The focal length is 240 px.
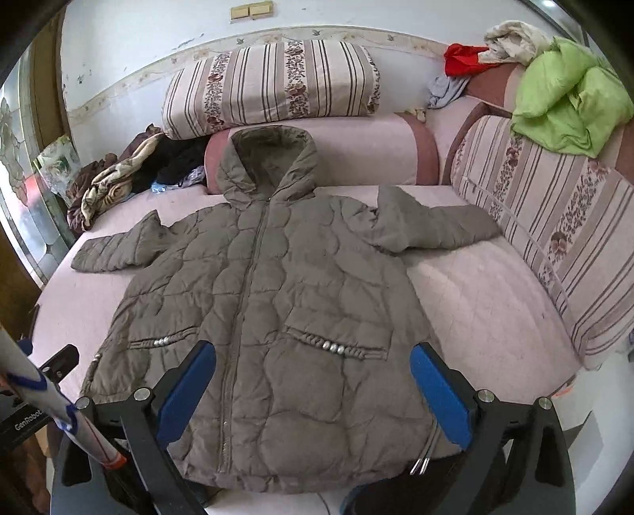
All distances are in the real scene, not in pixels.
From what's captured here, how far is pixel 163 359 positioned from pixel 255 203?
43.1 cm

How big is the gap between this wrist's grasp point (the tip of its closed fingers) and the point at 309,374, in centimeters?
16.3

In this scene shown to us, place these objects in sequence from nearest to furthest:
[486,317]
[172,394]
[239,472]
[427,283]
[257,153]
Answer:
[172,394] < [239,472] < [486,317] < [427,283] < [257,153]

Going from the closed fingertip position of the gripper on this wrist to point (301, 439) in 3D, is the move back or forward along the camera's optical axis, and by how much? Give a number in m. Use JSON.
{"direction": "forward", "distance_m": 0.084}

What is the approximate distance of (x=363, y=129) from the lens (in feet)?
2.274

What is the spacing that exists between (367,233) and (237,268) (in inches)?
10.11

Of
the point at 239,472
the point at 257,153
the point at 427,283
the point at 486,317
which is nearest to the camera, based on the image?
the point at 239,472

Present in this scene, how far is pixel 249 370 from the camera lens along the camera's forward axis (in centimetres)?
27.2

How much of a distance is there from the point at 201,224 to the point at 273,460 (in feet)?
1.698

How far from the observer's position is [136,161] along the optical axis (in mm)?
682

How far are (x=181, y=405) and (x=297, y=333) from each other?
24.5cm

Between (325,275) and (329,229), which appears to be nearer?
(325,275)

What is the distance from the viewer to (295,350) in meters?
0.292

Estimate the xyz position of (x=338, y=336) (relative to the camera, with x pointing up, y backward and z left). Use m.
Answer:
(-0.082, -0.307, -0.032)

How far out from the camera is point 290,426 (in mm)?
224

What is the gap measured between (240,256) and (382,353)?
312 mm

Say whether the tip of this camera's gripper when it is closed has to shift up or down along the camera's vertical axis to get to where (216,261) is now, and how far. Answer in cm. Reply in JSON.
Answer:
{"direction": "up", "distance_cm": 5.8}

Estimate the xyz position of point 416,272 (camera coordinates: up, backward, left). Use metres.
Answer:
(0.001, -0.439, -0.197)

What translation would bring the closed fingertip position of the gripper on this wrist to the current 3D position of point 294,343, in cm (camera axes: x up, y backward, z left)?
(-5.3, -17.0, 2.6)

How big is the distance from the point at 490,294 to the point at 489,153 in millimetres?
460

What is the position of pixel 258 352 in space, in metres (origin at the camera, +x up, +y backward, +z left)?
(-0.100, -0.291, 0.069)

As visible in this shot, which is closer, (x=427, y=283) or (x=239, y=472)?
(x=239, y=472)

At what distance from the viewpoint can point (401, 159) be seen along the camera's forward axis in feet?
2.347

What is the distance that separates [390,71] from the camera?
0.699 meters

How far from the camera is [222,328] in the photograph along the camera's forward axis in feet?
1.044

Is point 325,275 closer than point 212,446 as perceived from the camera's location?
No

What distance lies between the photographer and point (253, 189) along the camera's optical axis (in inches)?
23.44
